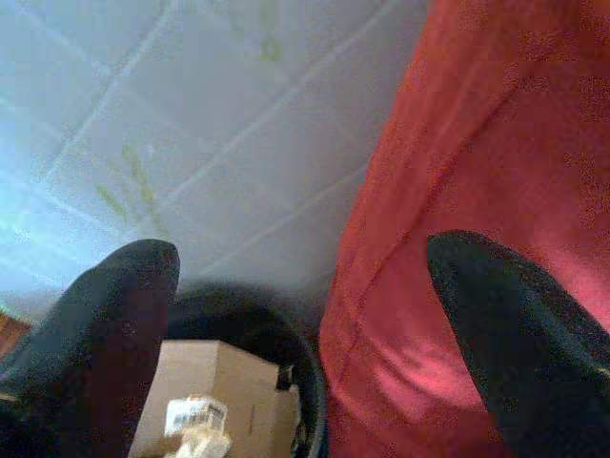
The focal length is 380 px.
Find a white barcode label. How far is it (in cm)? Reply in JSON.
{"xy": [187, 412], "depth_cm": 54.7}
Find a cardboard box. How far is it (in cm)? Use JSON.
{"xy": [204, 367], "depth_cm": 56.5}
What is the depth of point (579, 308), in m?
0.064
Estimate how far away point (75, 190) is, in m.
0.454
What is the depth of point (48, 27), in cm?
30.0
